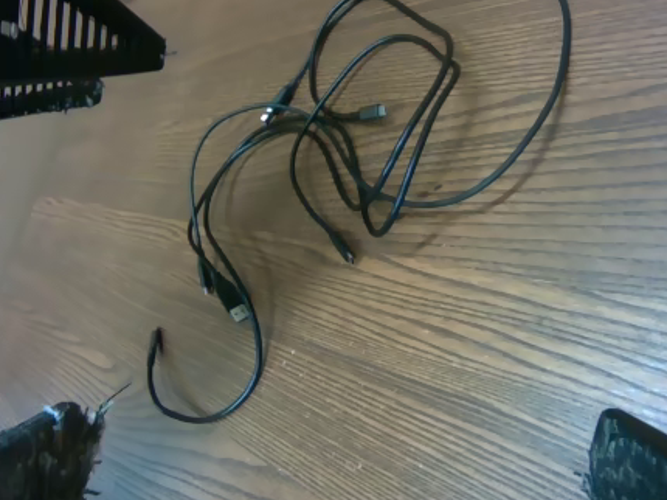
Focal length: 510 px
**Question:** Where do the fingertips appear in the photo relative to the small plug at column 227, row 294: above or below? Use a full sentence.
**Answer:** In the photo, the fingertips are below the small plug at column 227, row 294.

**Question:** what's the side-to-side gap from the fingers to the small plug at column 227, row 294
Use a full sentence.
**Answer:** To line the gripper up with the small plug at column 227, row 294, it needs to move 0.106 m left.

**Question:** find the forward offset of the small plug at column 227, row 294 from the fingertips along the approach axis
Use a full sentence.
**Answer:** The forward distance from the fingertips along the gripper's pointing direction to the small plug at column 227, row 294 is 0.300 m.

